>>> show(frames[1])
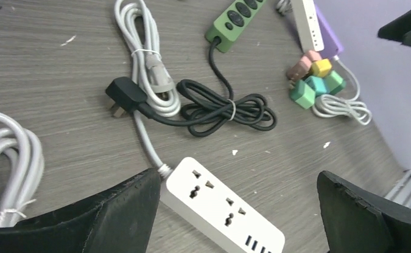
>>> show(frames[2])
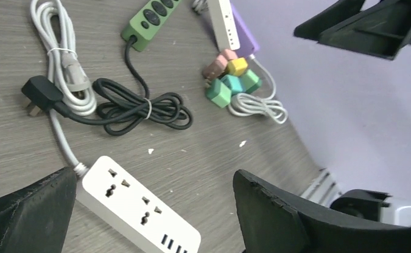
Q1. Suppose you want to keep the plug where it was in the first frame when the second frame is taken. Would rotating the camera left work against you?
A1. no

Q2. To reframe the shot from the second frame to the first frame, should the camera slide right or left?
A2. left

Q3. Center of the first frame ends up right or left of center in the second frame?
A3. left

